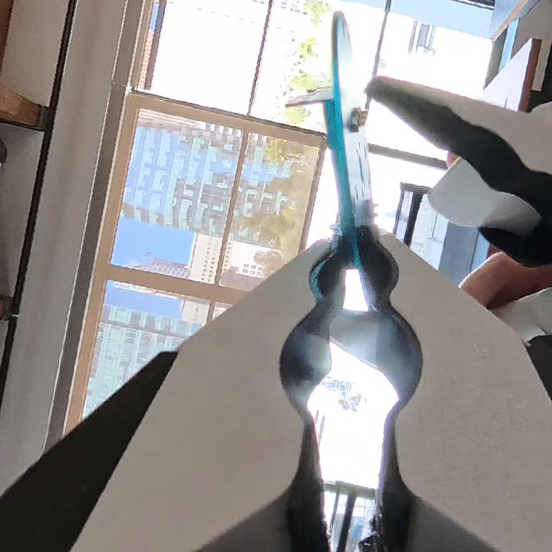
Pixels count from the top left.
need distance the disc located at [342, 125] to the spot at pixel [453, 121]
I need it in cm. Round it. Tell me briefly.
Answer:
Somewhere around 5 centimetres.
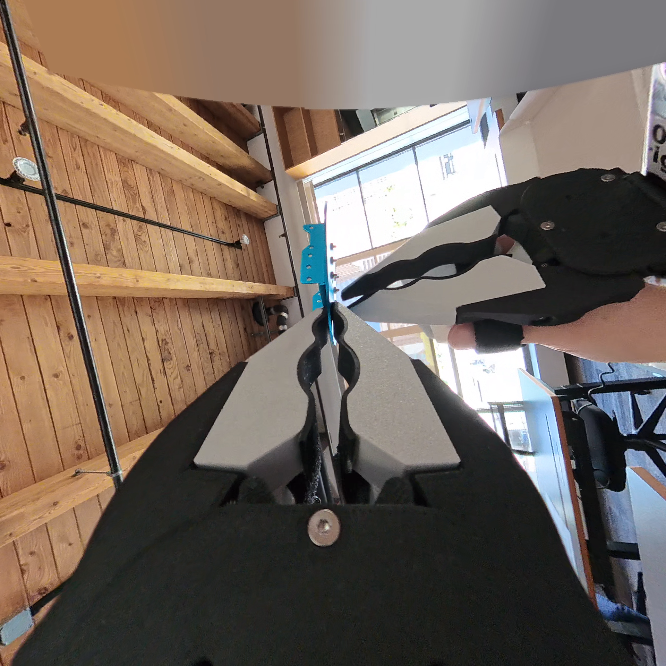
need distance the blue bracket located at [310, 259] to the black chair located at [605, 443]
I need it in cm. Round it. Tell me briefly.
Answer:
Somewhere around 236 centimetres.
